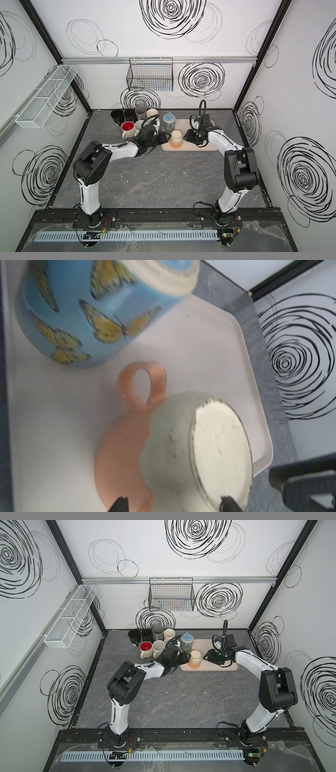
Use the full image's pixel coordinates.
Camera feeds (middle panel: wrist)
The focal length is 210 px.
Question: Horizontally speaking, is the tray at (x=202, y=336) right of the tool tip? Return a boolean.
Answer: true

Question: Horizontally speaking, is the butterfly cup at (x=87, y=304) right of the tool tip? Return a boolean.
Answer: false

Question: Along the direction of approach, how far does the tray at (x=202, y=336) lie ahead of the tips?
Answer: 26.8 cm

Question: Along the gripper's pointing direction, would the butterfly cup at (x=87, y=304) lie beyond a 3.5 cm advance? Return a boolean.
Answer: true

